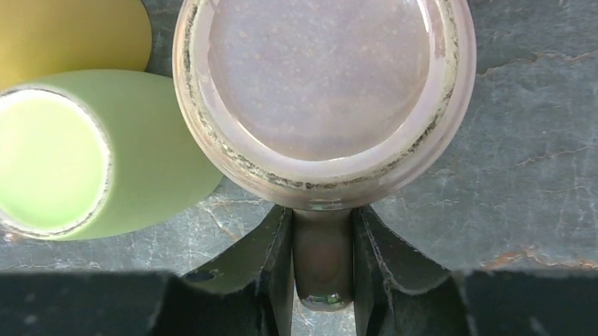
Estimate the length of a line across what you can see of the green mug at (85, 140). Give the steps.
Real span ≈ 6.5 cm
Edge pixels: (68, 73), (109, 235)
Apparent span = √((109 − 68)² + (235 − 73)²) = 167 px
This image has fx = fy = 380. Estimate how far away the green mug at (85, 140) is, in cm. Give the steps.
Depth = focal length × real span ÷ apparent span = 380 × 6.5 ÷ 167 = 14.8 cm
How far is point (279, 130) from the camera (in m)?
0.102
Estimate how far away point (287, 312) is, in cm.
11.0
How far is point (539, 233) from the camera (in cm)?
23.3
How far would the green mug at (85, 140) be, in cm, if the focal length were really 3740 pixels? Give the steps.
Depth = focal length × real span ÷ apparent span = 3740 × 6.5 ÷ 167 = 145.6 cm
